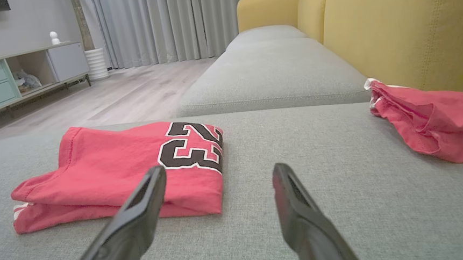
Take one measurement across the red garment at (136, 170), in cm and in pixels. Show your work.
Actual span ~ 21.2 cm
Endpoints: (22, 183), (221, 162)
Apparent span = sqrt((221 - 22)**2 + (183 - 162)**2) = 200 px
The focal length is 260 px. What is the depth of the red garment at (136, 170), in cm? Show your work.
Depth = focal length * actual span / apparent span = 260 * 21.2 / 200 = 27.6 cm
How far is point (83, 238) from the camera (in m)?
0.250
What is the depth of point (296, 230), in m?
0.083
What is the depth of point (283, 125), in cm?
39.9
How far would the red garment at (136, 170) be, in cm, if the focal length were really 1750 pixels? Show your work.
Depth = focal length * actual span / apparent span = 1750 * 21.2 / 200 = 185.5 cm
